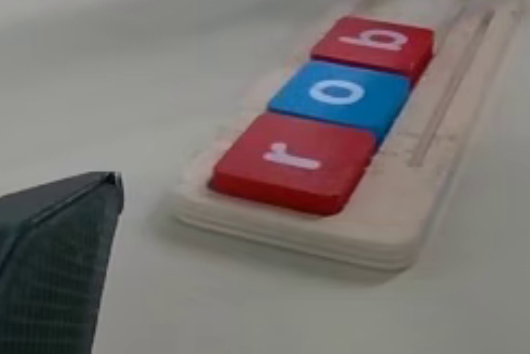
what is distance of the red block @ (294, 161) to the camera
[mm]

209 mm.

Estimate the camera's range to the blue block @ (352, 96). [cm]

23.7 cm.

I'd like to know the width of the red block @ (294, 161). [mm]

34 mm.

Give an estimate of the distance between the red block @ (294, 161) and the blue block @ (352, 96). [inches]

1.4 in.

